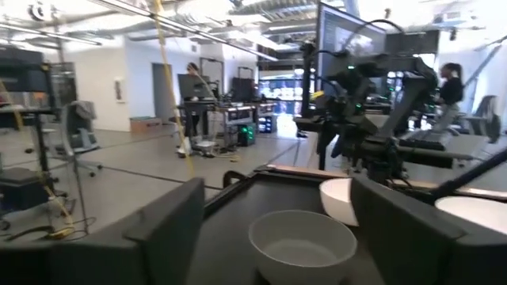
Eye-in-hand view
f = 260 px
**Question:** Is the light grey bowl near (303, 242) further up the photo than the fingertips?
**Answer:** no

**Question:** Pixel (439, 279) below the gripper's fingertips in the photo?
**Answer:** yes

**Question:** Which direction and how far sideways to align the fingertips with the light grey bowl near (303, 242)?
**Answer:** 2.9 inches right

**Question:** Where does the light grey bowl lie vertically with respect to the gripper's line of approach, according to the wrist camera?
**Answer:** 10.3 inches down

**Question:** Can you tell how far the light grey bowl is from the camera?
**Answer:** 17.8 inches

